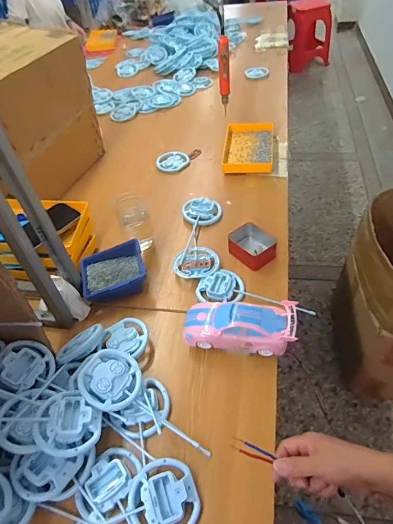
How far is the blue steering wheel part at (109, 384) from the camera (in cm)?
64.2
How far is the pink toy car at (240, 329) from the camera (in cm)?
69.3
